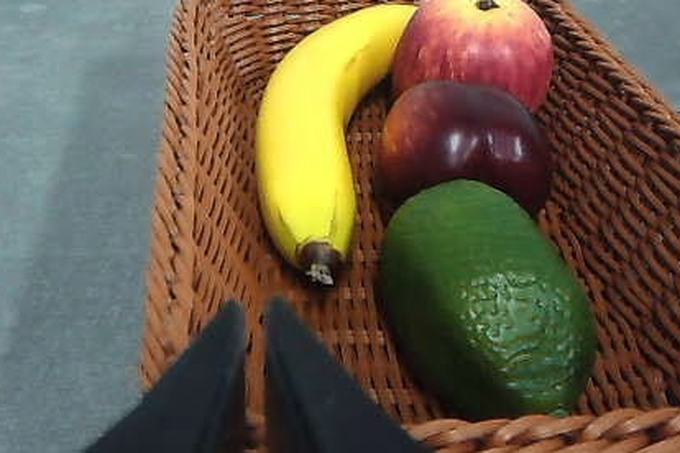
Bucketing x into two bins where bin 0 is the right half, which does the dark purple fruit @ 464,138 fall in, column 0 or column 1?

Column 0

If a box is put right beside the dark purple fruit @ 464,138 on its right-hand side in the picture, is it horizontally closer to the yellow banana @ 312,135 than the dark purple fruit @ 464,138 is?

No

To drag the brown wicker basket @ 194,174 toward the middle of the image, which side of it do you hold, right or left?

Right

Using top-left origin pixel coordinates, which of the red apple-like fruit @ 475,40 or the dark purple fruit @ 464,138 has the minimum vertical coordinate?

The red apple-like fruit

With left and right reversed by mistake, which of the red apple-like fruit @ 475,40 or the yellow banana @ 312,135 would be picked as 'the one on the right'?

The yellow banana

